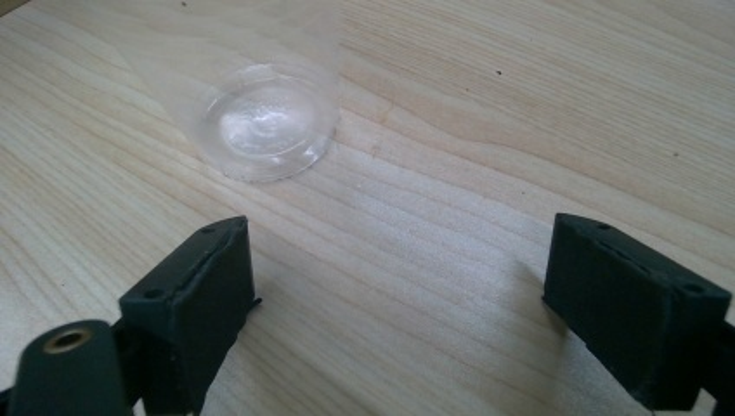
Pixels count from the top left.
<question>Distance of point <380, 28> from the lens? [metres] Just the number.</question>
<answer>0.156</answer>
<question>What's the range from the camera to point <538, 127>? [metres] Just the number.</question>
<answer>0.130</answer>
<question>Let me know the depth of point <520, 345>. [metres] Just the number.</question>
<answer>0.095</answer>
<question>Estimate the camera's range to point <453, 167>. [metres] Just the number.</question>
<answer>0.122</answer>
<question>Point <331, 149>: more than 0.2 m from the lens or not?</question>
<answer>no</answer>
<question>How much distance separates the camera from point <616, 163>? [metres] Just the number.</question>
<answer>0.122</answer>
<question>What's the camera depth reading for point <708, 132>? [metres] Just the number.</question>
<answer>0.128</answer>
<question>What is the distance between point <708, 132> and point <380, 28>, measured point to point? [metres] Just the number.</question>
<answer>0.124</answer>
